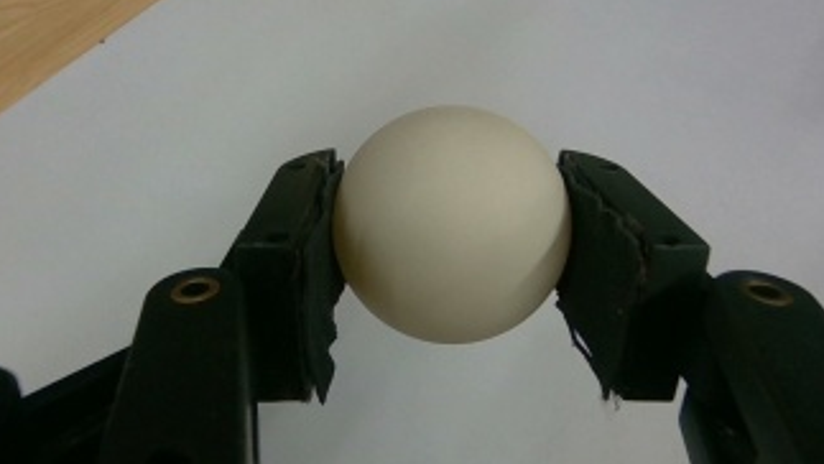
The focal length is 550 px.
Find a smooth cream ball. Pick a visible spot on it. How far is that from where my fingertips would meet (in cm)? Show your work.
Where the fingertips would meet: at (445, 210), depth ≈ 11.2 cm
Smooth cream ball: at (468, 284), depth ≈ 8.1 cm
Forward = object depth - fingertip depth = 8.1 - 11.2 = -3.1 cm
Right of the fingertips ≈ 0.0 cm
Down from the fingertips ≈ 0.9 cm
Distance = √(forward² + right² + down²) = √((-3.1)² + 0.0² + 0.9²) = 3.2 cm
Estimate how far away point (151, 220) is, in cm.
23.9
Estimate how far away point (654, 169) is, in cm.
26.1
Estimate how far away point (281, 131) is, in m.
0.262
